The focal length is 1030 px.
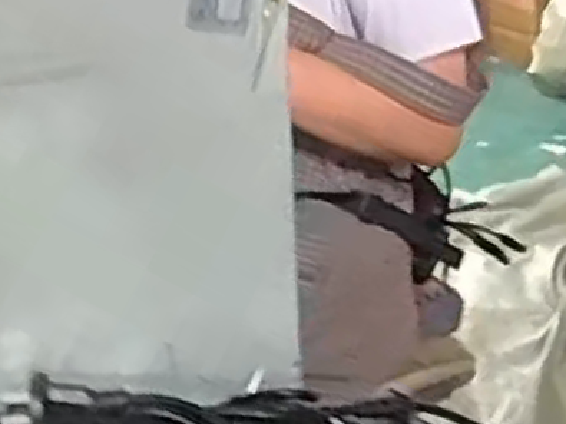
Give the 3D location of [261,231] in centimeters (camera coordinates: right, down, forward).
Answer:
(-1.1, 1.0, 52.2)

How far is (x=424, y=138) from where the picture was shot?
3.072 ft

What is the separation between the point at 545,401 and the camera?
1.641m

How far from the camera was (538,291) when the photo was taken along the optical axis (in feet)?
5.775

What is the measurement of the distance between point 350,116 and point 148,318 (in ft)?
1.441

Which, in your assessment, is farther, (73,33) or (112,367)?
(112,367)

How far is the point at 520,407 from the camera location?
162.0cm

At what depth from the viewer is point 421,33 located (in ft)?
3.114

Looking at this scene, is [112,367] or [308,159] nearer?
[112,367]

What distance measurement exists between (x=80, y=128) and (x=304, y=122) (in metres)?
0.469

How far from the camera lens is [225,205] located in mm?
513

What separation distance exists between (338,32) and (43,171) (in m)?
0.523

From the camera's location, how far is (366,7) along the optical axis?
3.110ft

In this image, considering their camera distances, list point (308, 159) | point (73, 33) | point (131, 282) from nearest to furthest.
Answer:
point (73, 33)
point (131, 282)
point (308, 159)

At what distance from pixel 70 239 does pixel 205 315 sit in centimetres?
8.2

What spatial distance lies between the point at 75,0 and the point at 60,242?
12.1cm

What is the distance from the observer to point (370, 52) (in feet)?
2.967

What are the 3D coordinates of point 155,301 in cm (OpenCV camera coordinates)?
(-6.5, 4.5, 52.3)

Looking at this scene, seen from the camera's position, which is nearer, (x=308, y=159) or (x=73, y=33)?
(x=73, y=33)

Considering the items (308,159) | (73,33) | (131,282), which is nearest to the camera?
(73,33)

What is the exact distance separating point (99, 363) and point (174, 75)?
6.17 inches

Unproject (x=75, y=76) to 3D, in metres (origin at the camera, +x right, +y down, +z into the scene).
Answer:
(-0.095, -0.062, 0.464)

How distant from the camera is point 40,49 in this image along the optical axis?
45.3cm
